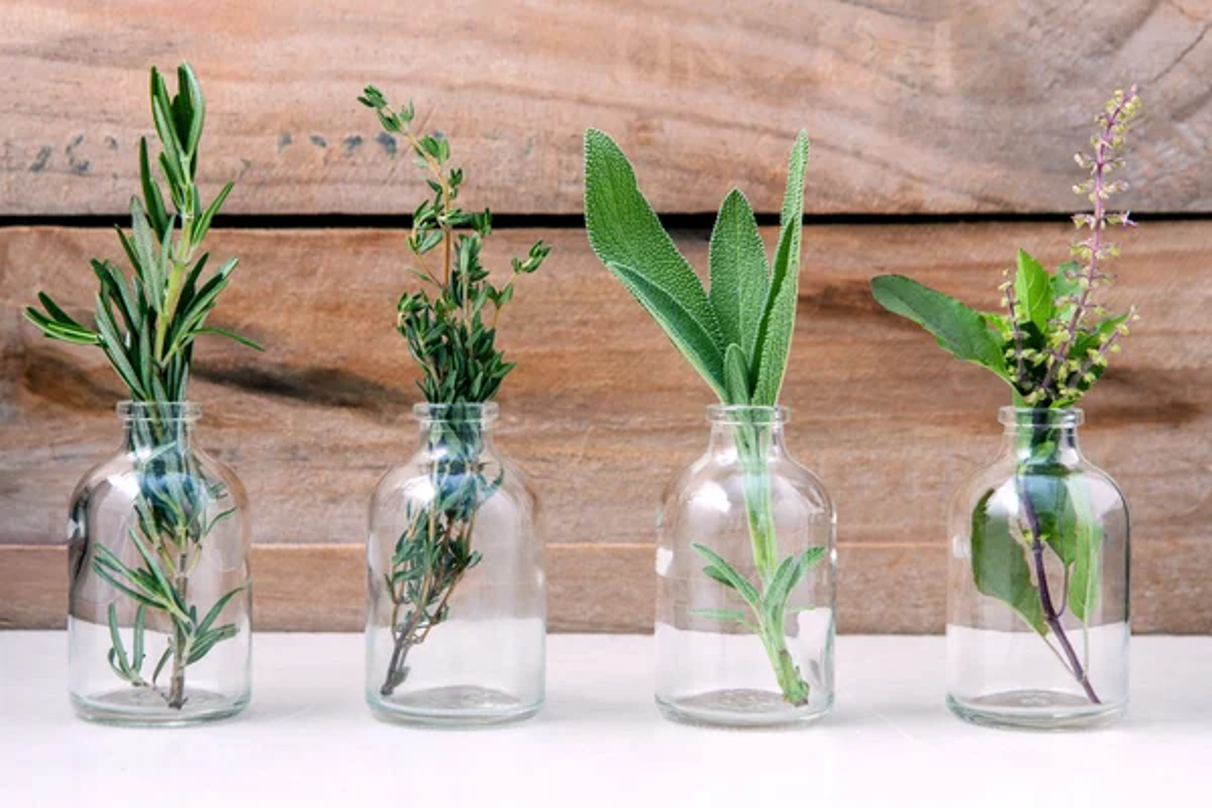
Which object is longer along its longest side, the clear glass jar located at column 160, row 580 or the rosemary sprig located at column 158, row 374?
Answer: the rosemary sprig
Need to know how long the green leaf located at column 782, row 285 is before moving on. (in centimeters)
Answer: 6.5 centimeters
Before I do anything, I need to know how wide the rosemary sprig located at column 158, row 374 is. (in centimeters)
Answer: 5.5 centimeters
How far should the jaws open to grab the green stem located at column 766, row 558 (centimeters)?
Answer: 0.5 centimeters
how far between the purple stem located at column 1049, row 596 and the green stem located at column 766, row 558
(in centimeters)
Answer: 6.9 centimeters
How much jaw opening does the clear glass jar located at column 160, row 580 require (centimeters)?
Answer: 4.2 centimeters
Does the holy basil sprig located at column 1043, row 378 fit in 7.6 centimeters of space side to side? Reply YES or NO.
Answer: YES
I want to know how far the green leaf located at column 782, row 285 is from the camera. (in centimeters)
Answer: 51.6 centimeters
